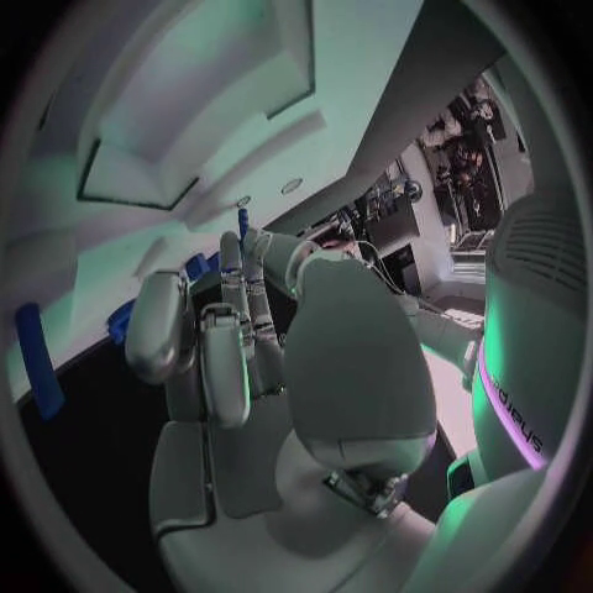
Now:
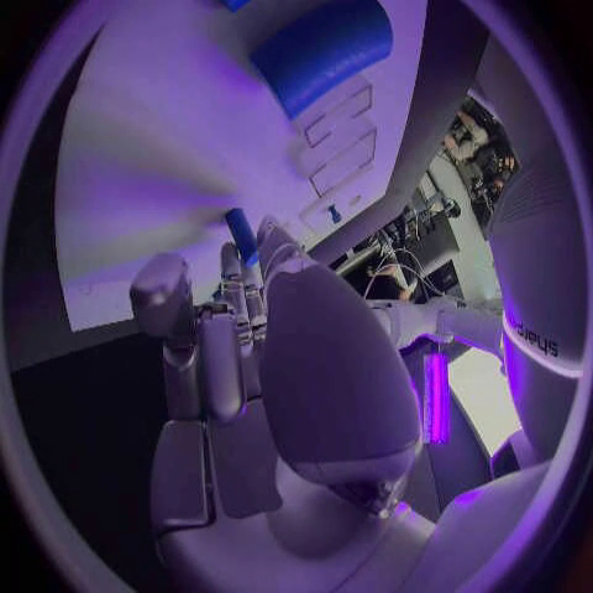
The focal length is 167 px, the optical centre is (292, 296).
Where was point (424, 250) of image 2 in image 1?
[384, 231]
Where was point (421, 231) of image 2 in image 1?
[382, 211]
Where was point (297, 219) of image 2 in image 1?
[178, 232]
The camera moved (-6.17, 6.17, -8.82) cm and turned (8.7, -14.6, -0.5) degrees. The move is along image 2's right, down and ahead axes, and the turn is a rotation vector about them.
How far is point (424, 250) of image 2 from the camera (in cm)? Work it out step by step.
Match in image 1: (384, 231)
Lens distortion: too large to triangulate
Depth ≈ 122.8 cm
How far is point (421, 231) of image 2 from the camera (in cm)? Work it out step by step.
Match in image 1: (382, 211)
Lens distortion: too large to triangulate
Depth ≈ 123.1 cm
